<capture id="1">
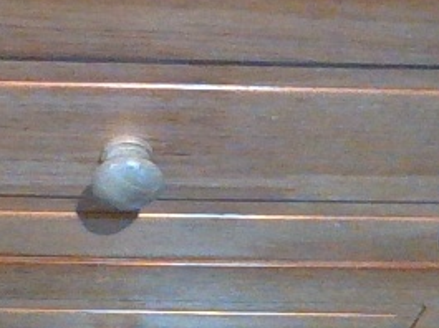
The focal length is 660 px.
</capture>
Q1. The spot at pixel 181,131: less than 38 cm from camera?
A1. yes

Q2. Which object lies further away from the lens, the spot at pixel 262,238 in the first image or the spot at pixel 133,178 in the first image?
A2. I'd go with the spot at pixel 262,238 in the first image.

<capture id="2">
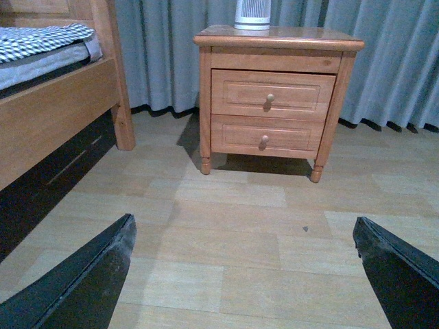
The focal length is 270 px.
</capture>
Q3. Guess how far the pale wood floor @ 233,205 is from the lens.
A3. Close to 88 cm.

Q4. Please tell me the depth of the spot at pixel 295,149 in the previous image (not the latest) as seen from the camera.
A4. 25 cm.

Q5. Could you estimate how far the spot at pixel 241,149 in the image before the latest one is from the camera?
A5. About 24 cm from the camera.

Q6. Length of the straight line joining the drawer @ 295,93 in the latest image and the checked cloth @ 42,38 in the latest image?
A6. Best guess: 68 cm.

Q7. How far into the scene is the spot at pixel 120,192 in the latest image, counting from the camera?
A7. About 93 cm from the camera.

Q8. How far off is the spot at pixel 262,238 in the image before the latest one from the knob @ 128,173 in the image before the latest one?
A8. Best guess: 8 cm.

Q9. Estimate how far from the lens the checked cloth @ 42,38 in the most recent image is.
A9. Roughly 66 cm.

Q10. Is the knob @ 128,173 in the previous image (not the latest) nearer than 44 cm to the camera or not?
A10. yes

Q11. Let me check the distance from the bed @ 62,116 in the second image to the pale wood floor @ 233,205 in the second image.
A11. Just about 55 cm.

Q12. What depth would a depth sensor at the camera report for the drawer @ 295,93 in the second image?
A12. Around 82 cm.

